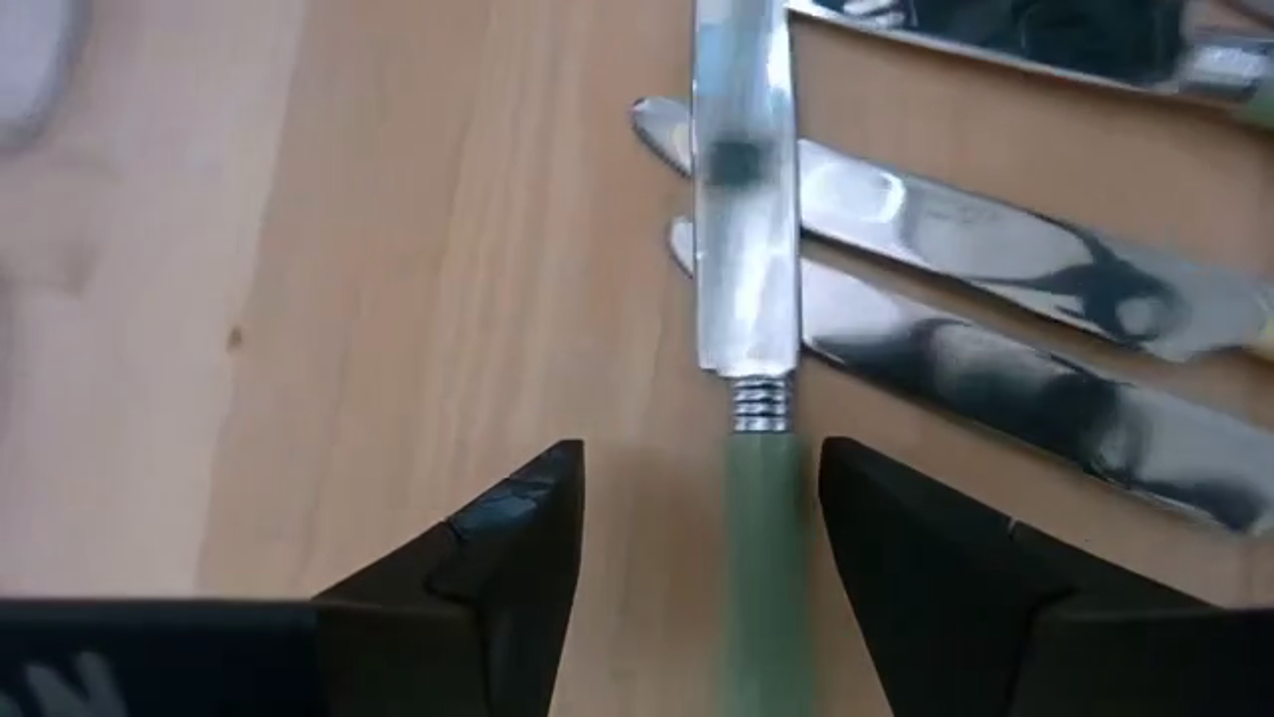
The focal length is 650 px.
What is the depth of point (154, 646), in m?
0.035
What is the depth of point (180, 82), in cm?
15.4
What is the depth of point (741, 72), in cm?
11.9
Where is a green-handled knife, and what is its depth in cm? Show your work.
Position in the image: (761, 538)
Opposite edges: (702, 360), (797, 357)
Size in pixels = sqrt((797 - 702)^2 + (360 - 357)^2) = 95 px
Real size: about 1.6 cm
Depth = focal length * real size / size in pixels = 650 * 1.6 / 95 = 10.9 cm
